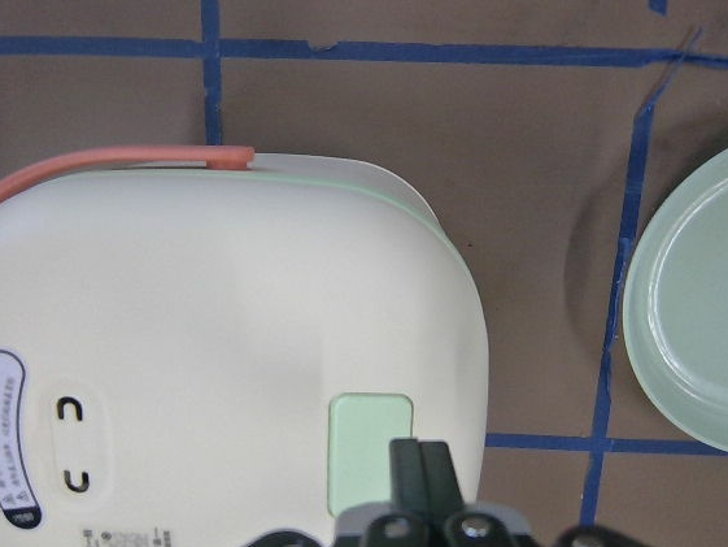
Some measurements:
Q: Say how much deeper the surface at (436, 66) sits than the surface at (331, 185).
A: How much farther the surface at (436, 66) is than the surface at (331, 185) from the camera: 13.6 cm.
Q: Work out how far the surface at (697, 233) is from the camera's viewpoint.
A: From the viewpoint of this photo, the surface at (697, 233) is 33.5 cm away.
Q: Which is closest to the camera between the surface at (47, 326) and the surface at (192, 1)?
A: Between the surface at (47, 326) and the surface at (192, 1), the one that comes first in depth is the surface at (47, 326).
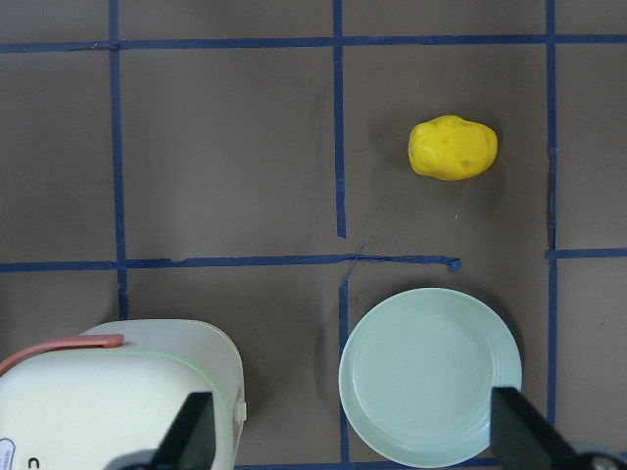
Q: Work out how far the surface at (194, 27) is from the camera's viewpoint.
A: From the viewpoint of this photo, the surface at (194, 27) is 48.8 cm away.
